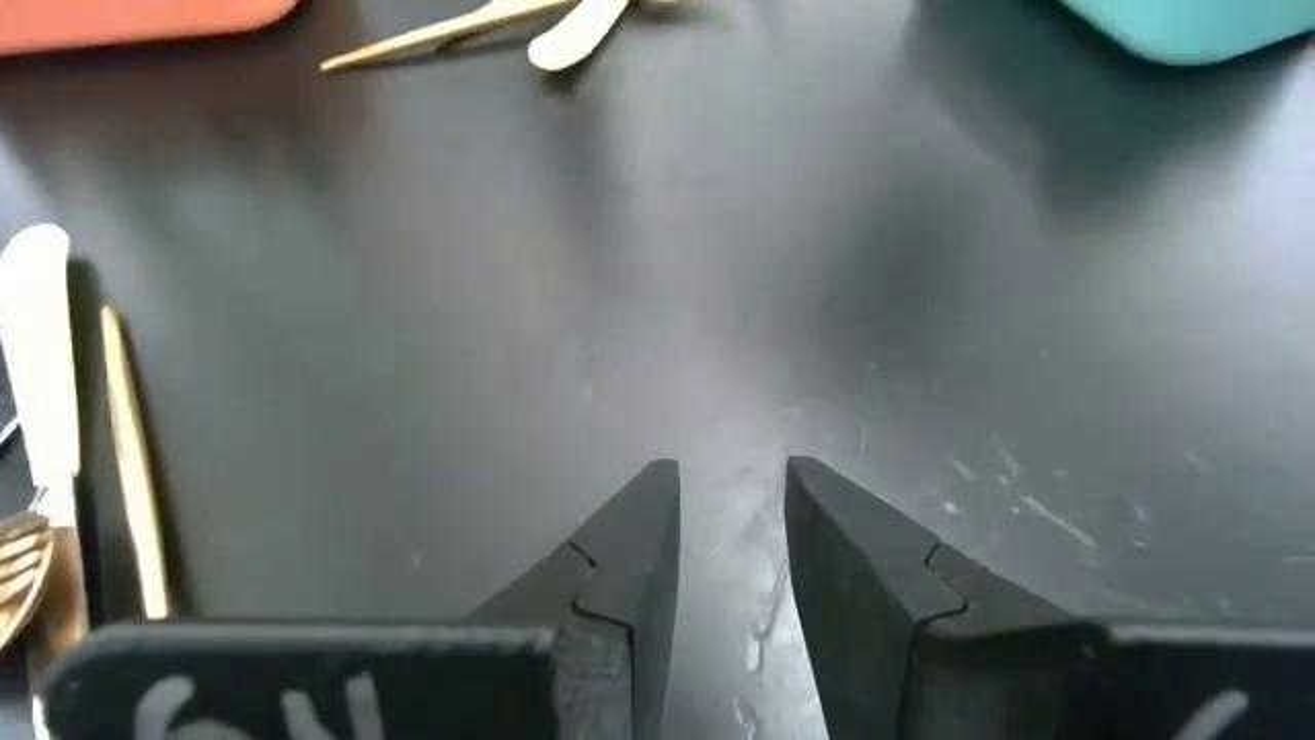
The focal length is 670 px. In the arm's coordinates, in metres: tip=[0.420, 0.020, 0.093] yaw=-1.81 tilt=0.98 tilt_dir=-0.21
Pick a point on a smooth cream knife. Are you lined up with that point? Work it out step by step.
Smooth cream knife: pixel (33, 260)
Going straight down, the gripper lands at: (721, 632)
Offset right in the image ≈ -0.255 m
Offset up in the image ≈ 0.131 m
Image right, in the arm's axes = (cos(yaw), sin(yaw)) = (cos(-1.81), sin(-1.81)) = (-0.237, -0.972)
Image up, in the arm's axes = (-sin(yaw), cos(yaw)) = (0.972, -0.237)
Move = offset right × image right + offset up × image up = -0.255 × (-0.237, -0.972) + 0.131 × (0.972, -0.237) = (0.188, 0.217) m
Goal = tip + move = (0.420, 0.020) + (0.188, 0.217) = (0.608, 0.237) m
Distance to move = √(0.188² + 0.217²) = 0.287 m
Lined up (within 0.02 m)? 0.287 ≥ 0.02, so no
